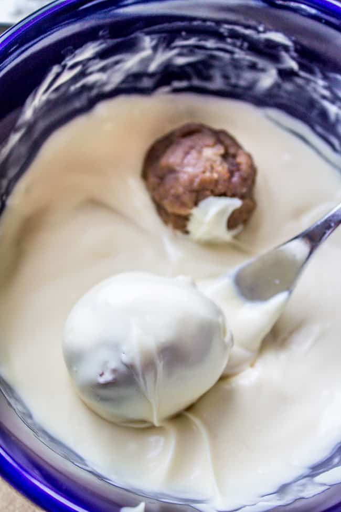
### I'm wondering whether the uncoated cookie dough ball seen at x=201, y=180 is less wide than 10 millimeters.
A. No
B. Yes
A.

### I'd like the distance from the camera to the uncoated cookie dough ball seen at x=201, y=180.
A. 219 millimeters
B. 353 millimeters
A.

